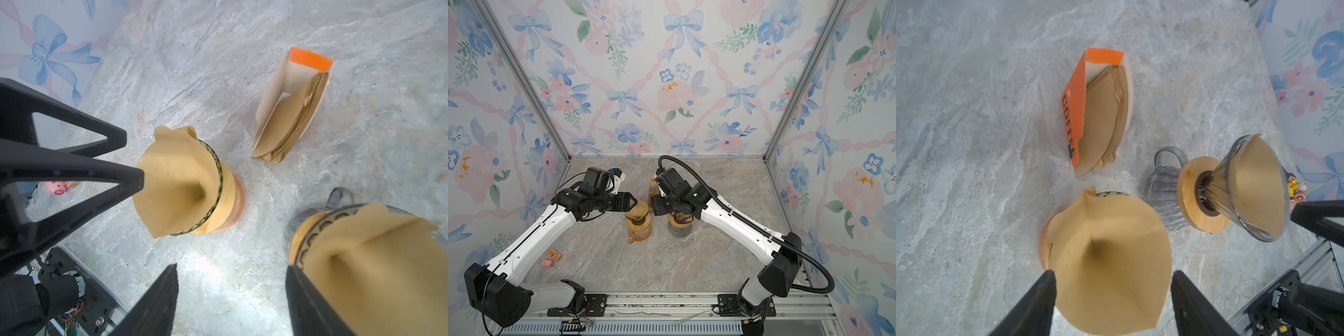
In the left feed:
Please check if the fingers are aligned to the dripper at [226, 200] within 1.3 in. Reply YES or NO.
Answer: NO
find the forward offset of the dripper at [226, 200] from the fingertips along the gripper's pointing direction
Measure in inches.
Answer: 5.2
